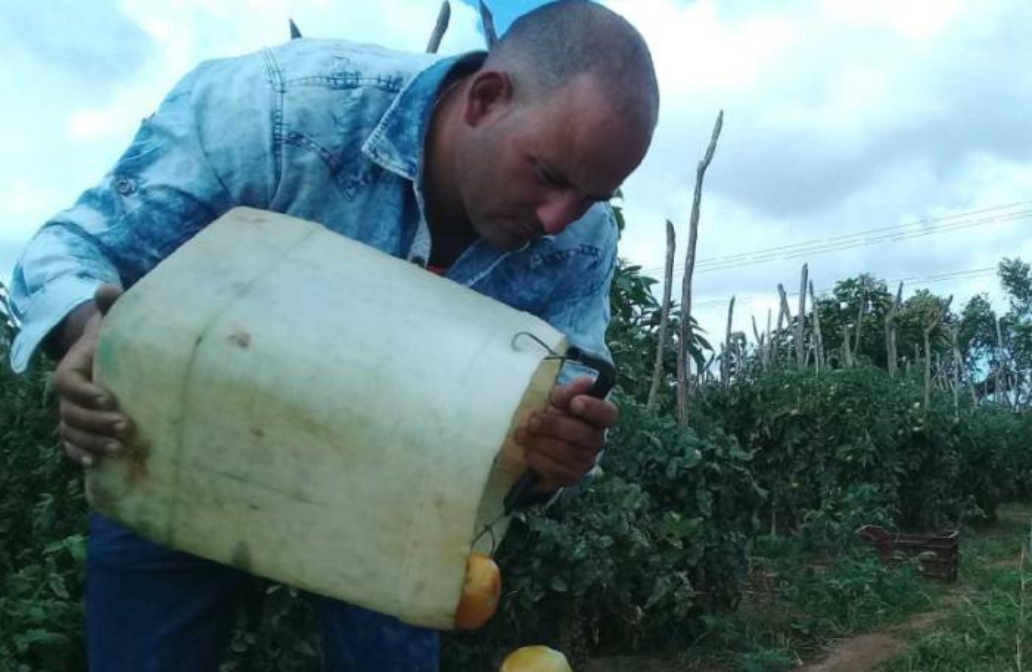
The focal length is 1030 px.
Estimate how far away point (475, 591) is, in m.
1.159
